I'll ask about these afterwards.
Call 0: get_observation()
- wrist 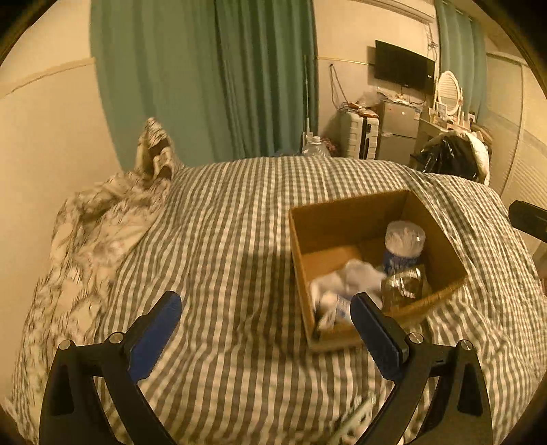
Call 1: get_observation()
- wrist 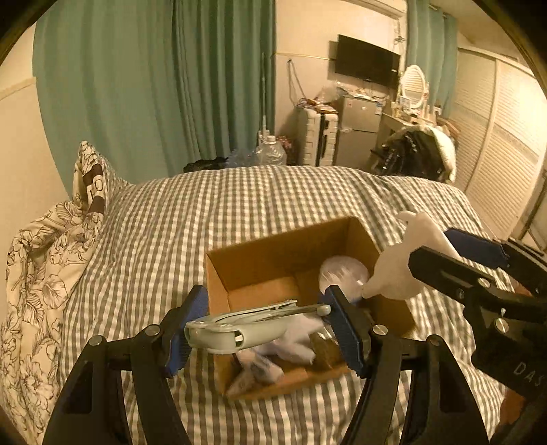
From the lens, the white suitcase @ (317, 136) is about 62.2 inches away.
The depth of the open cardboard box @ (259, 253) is 11.4 inches.
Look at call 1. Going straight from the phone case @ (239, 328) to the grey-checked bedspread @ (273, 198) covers 16.2 inches.
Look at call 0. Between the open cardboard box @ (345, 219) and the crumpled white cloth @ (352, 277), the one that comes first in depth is the crumpled white cloth.
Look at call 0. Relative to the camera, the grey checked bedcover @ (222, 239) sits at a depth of 15.3 inches.
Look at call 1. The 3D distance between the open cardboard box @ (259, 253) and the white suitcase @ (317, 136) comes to 62.9 inches.
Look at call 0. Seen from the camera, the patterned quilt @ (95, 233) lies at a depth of 14.1 inches.
